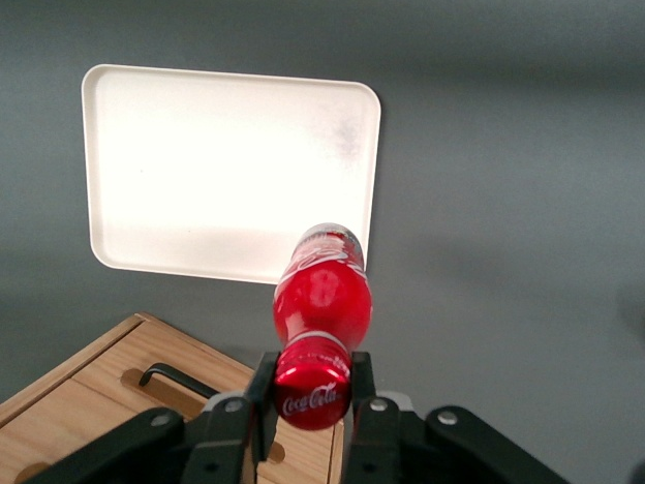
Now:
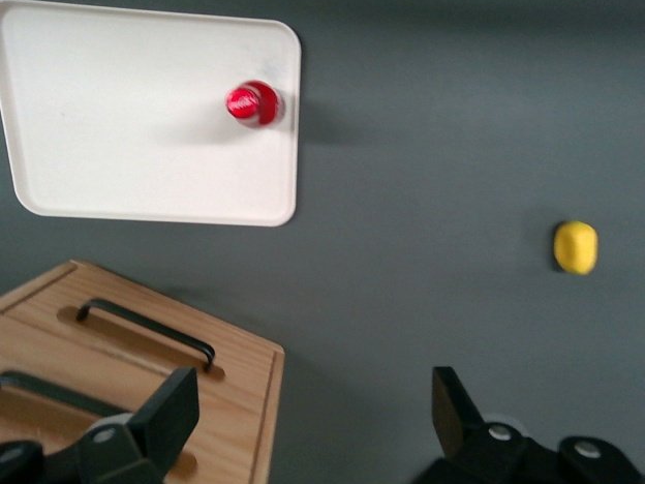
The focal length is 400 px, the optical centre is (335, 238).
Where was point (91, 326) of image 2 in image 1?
[152, 392]
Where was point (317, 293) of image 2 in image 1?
[383, 362]
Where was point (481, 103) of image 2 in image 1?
[574, 167]
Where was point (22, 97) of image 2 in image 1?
[106, 154]
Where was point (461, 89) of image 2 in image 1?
[553, 152]
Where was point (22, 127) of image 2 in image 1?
[103, 182]
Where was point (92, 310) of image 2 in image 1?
[155, 375]
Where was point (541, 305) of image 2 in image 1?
[640, 392]
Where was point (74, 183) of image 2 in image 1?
[146, 237]
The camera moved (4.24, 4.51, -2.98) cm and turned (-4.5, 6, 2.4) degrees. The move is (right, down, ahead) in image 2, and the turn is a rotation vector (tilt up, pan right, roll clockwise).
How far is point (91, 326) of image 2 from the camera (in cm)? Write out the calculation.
In image 1: (152, 392)
Lens distortion: small
Corrected for the turn = (152, 392) rotated by (4.5, -6, -2.4) degrees = (111, 373)
Disparity in y = 373 − 326 = 47 px
Pixels from centre = 373 − 238 = 135 px
Depth = (focal length × move down − pixels from centre × move ahead) / disparity = (400 × 4.51 − 135 × (-2.98)) / 47 = (1804 − (-402.3)) / 47 = 2206.3 / 47 = 46.9 cm
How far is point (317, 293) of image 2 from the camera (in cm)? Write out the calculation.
In image 1: (383, 362)
Lens distortion: small
Corrected for the turn = (383, 362) rotated by (4.5, -6, -2.4) degrees = (345, 326)
Disparity in y = 326 − 293 = 33 px
Pixels from centre = 326 − 238 = 88 px
Depth = (focal length × move down − pixels from centre × move ahead) / disparity = (400 × 4.51 − 88 × (-2.98)) / 33 = (1804 − (-262.24)) / 33 = 2066.24 / 33 = 62.6 cm
